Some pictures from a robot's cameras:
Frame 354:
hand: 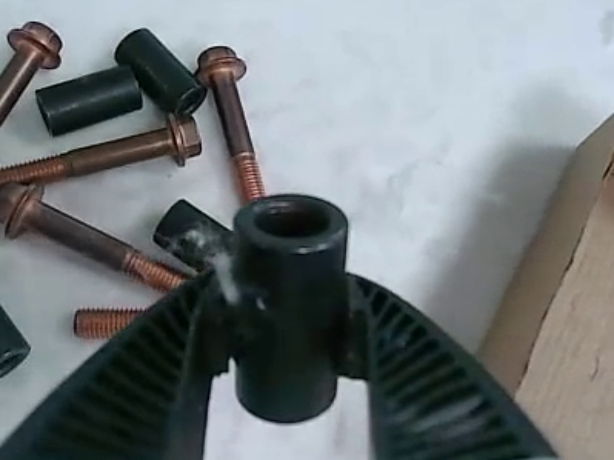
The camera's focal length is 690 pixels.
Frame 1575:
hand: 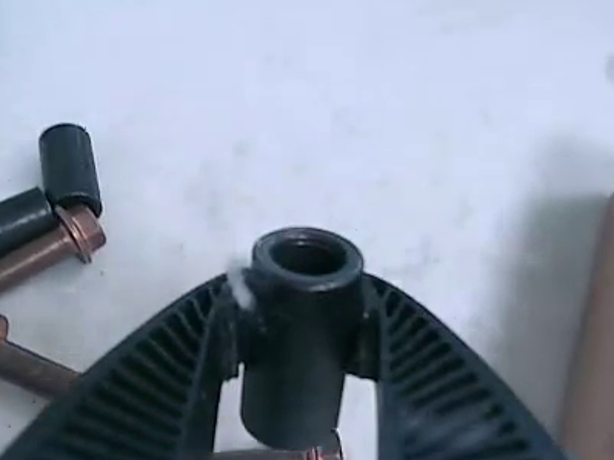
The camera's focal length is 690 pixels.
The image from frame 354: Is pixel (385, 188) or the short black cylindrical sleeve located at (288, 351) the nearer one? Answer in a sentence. Between pixel (385, 188) and the short black cylindrical sleeve located at (288, 351), the one more in the foreground is the short black cylindrical sleeve located at (288, 351).
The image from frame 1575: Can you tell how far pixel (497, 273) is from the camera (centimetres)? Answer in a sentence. Seen from the camera, pixel (497, 273) lies at a depth of 23.6 cm.
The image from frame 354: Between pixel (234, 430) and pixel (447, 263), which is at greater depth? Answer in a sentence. Comparing pixel (447, 263) and pixel (234, 430), the more distant object is pixel (447, 263).
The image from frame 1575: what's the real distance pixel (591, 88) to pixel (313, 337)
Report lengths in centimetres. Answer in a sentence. The distance of pixel (591, 88) from pixel (313, 337) is about 23.1 cm.
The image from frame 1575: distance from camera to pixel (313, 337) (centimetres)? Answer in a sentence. Pixel (313, 337) is at a depth of 11.8 cm.
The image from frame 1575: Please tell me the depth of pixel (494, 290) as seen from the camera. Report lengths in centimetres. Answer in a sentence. The range from the camera to pixel (494, 290) is 23.2 cm.
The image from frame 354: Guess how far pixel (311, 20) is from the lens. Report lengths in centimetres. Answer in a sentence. Measured from the camera, pixel (311, 20) is 29.8 cm away.
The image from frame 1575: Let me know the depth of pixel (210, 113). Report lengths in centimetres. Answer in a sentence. From the lens, pixel (210, 113) is about 27.0 cm away.
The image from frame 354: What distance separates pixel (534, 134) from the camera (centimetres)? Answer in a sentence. Seen from the camera, pixel (534, 134) lies at a depth of 29.5 cm.
